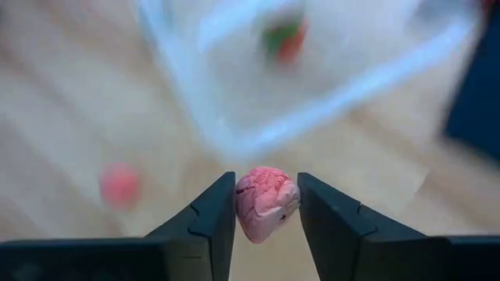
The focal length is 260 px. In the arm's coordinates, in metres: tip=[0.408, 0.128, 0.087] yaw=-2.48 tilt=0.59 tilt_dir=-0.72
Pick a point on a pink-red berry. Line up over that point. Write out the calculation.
Pink-red berry: at (266, 204)
Where the gripper would land: (273, 182)
Offset right in the image ≈ -0.002 m
Offset up in the image ≈ -0.009 m
Image right, in the arm's axes = (cos(yaw), sin(yaw)) = (cos(-2.48), sin(-2.48)) = (-0.789, -0.614)
Image up, in the arm's axes = (-sin(yaw), cos(yaw)) = (0.614, -0.789)
Move = offset right * image right + offset up * image up = -0.002 * (-0.789, -0.614) + (-0.009) * (0.614, -0.789) = (-0.004, 0.008) m
Target = tip + move = (0.408, 0.128) + (-0.004, 0.008) = (0.404, 0.136) m
Length of the move = sqrt((-0.004)^2 + 0.008^2) = 0.009 m
Lined up already (within 0.02 m)? 0.009 < 0.02, so yes
